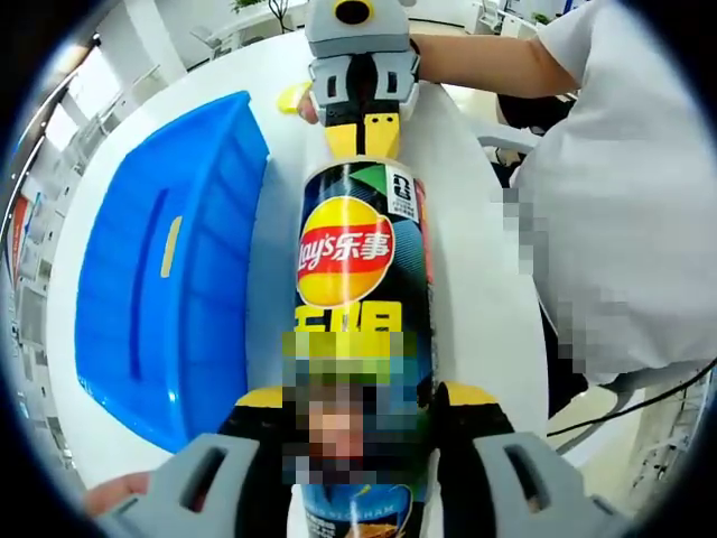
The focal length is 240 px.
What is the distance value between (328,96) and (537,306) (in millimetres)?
214

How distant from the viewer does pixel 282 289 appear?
151 millimetres

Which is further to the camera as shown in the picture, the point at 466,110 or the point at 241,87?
the point at 466,110

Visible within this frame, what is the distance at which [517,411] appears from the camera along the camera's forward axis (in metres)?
0.119

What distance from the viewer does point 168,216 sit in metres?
0.173

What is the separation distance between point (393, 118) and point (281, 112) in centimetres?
16.8

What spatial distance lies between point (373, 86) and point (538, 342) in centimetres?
22.0

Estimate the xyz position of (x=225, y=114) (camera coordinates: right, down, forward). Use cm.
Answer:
(-10.9, -12.2, 12.7)

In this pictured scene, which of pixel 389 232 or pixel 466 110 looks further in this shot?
pixel 466 110

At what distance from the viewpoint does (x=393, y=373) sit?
0.243ft

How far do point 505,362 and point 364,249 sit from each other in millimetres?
125

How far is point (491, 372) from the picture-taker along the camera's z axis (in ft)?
0.426

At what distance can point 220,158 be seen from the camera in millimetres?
102

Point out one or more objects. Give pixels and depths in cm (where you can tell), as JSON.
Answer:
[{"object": "white table", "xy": [471, 224], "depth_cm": 16.0}, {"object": "chip can", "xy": [361, 280], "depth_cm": 8.4}, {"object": "blue box", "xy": [168, 303]}]

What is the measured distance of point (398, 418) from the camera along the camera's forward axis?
7.0 cm

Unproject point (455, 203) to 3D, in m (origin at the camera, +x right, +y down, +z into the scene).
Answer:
(0.068, -0.053, 0.166)

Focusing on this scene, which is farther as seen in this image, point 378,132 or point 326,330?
point 378,132

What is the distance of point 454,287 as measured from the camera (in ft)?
0.484
